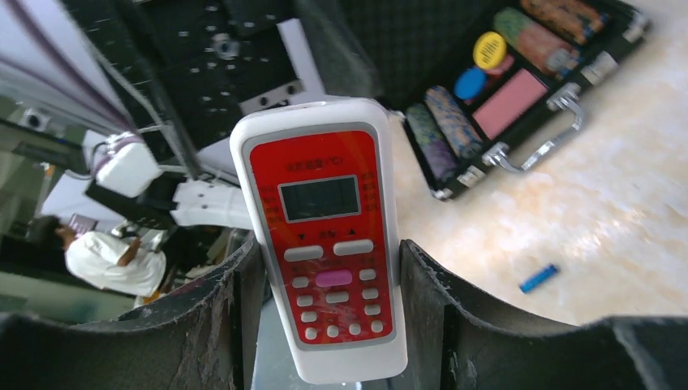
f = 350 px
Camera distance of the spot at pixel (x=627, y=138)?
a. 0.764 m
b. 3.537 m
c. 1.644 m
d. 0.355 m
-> d. 0.355 m
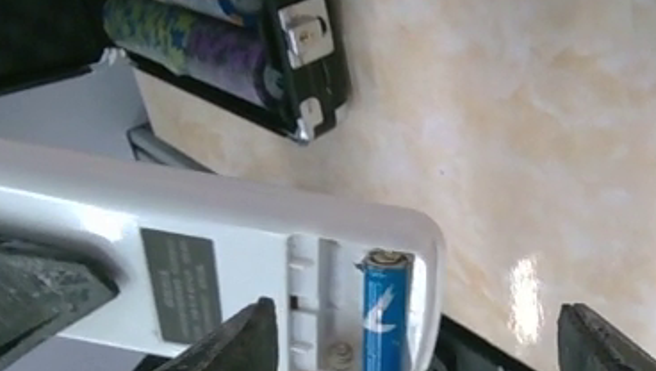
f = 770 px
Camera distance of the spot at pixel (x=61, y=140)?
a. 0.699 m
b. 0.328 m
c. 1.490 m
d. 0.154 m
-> a. 0.699 m
